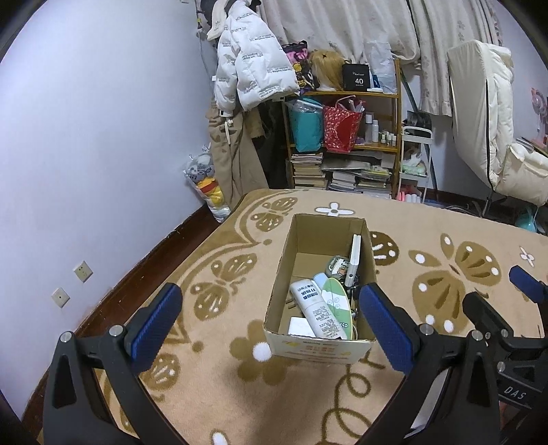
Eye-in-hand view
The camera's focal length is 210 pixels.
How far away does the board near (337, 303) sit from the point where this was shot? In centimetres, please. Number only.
32.4
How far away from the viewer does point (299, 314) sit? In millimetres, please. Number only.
348
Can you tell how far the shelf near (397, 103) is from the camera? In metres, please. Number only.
0.853
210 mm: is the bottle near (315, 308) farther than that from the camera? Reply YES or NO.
YES
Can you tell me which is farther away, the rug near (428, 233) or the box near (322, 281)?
rug
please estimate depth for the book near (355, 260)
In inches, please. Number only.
12.7
